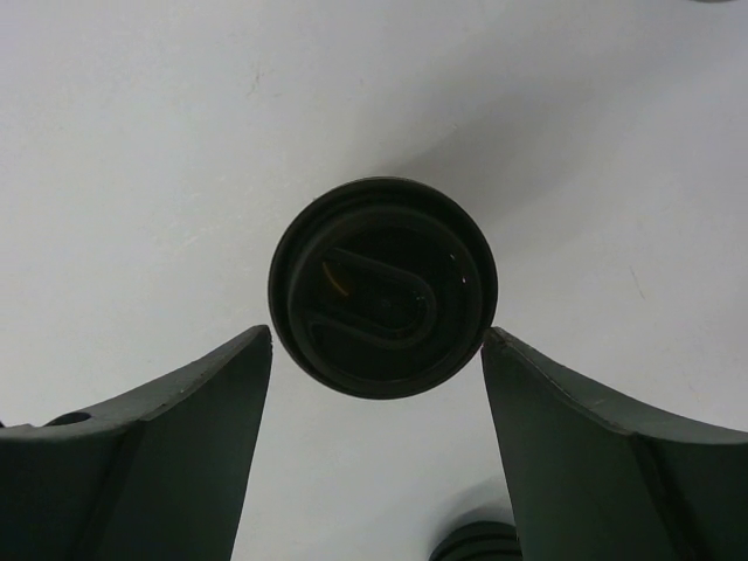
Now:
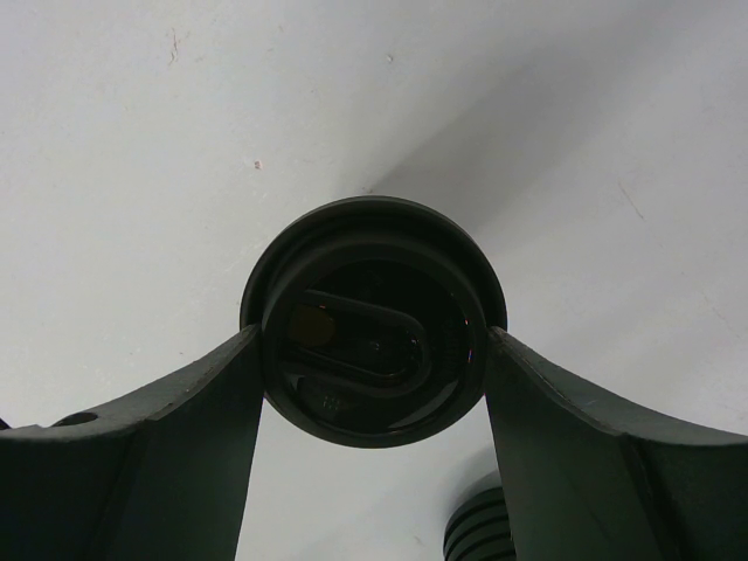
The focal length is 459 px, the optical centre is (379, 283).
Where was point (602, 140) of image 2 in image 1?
[622, 230]
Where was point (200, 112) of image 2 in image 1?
[270, 147]
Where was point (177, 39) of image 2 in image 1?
[261, 77]
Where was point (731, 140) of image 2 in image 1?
[722, 245]
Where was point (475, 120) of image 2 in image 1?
[519, 196]
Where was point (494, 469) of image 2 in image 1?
[483, 503]
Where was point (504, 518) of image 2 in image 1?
[492, 551]
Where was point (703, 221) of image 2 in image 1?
[691, 308]
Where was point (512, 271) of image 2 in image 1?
[528, 330]
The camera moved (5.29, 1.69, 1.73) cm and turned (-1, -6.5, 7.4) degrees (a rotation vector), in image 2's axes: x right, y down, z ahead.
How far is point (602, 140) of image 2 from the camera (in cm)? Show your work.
In image 1: (622, 230)
Lens distortion: small
Corrected for the turn = (622, 230) rotated by (1, 6.5, -7.4) degrees = (684, 181)
Parallax in x = 684 − 602 = 82 px
Pixels from centre = 684 − 379 = 305 px
Depth = (focal length × move right − pixels from centre × move ahead) / parallax = (459 × 5.29 − 305 × 1.73) / 82 = (2428.11 − 527.65) / 82 = 1900.46 / 82 = 23.2 cm
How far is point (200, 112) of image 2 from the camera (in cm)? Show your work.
In image 1: (270, 147)
Lens distortion: small
Corrected for the turn = (270, 147) rotated by (1, 6.5, -7.4) degrees = (307, 153)
Parallax in x = 307 − 200 = 107 px
Pixels from centre = 307 − 379 = -72 px
Depth = (focal length × move right − pixels from centre × move ahead) / parallax = (459 × 5.29 − (-72) × 1.73) / 107 = (2428.11 − (-124.56)) / 107 = 2552.67 / 107 = 23.9 cm
